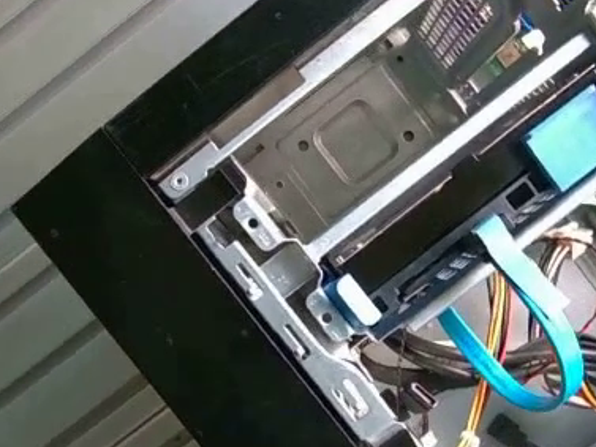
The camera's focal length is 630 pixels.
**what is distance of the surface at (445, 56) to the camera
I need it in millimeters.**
Approx. 314 mm.

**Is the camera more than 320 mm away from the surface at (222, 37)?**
No.

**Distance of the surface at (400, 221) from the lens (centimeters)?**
Approx. 19.3 cm.

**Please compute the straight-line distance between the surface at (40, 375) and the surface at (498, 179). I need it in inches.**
Approx. 11.2 in.

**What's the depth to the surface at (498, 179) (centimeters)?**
Approx. 19.2 cm.

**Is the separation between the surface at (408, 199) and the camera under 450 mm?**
Yes.

